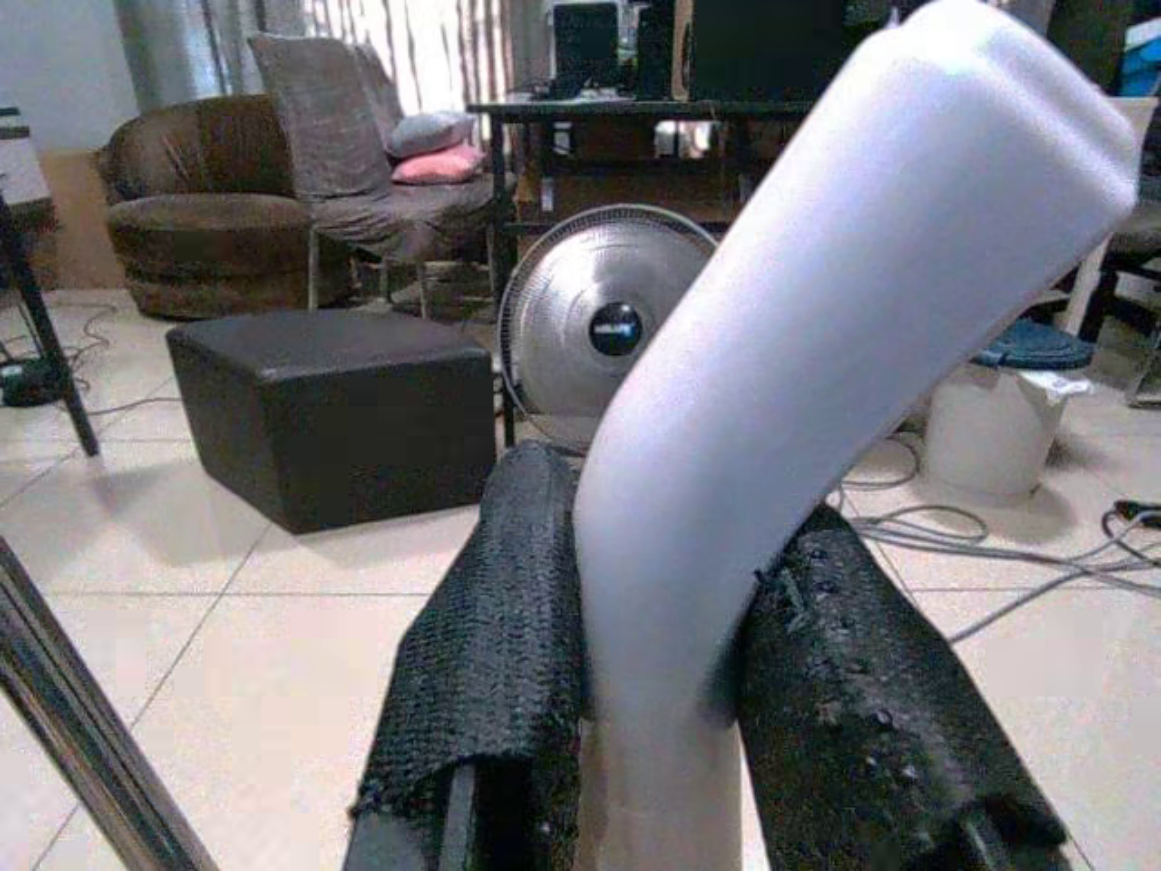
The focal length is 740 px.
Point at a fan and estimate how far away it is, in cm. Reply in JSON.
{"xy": [590, 294], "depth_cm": 117.9}
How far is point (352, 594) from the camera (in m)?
1.03
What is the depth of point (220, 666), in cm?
91.7
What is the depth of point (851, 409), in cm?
6.5
